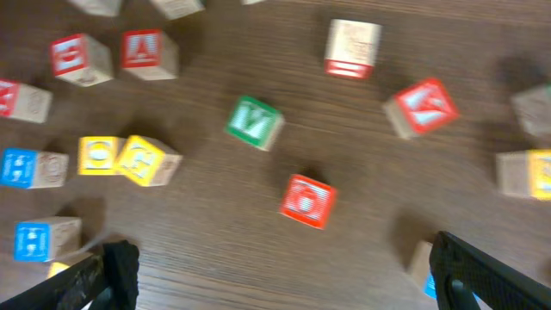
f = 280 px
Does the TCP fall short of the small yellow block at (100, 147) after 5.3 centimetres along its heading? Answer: yep
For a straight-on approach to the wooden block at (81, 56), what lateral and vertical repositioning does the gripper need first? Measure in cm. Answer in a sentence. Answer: Go 16.1 centimetres to the left and 4.5 centimetres up.
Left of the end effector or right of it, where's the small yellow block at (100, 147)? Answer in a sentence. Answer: It's left for the small yellow block at (100, 147).
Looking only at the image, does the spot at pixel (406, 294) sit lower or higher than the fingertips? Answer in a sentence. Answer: In the image, the spot at pixel (406, 294) appears lower than the fingertips.
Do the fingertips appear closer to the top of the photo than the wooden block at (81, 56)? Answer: Nope.
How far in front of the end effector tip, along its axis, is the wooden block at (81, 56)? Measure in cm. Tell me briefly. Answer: Roughly 17.1 centimetres ahead of the tips.
